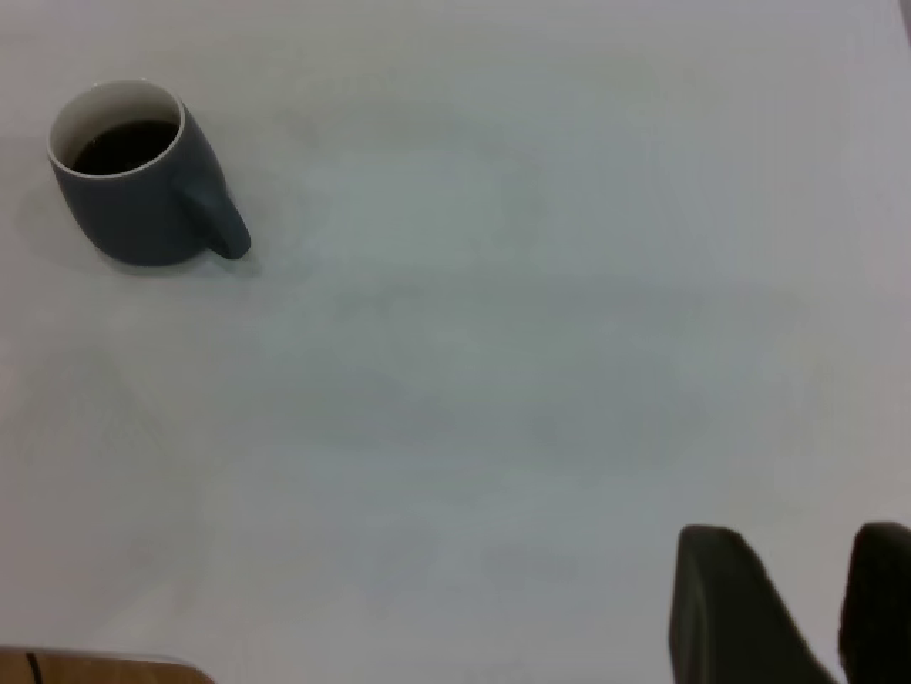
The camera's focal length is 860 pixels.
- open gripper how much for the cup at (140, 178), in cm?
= 10
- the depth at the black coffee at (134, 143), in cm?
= 59
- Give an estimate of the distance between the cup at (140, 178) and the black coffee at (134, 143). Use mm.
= 71
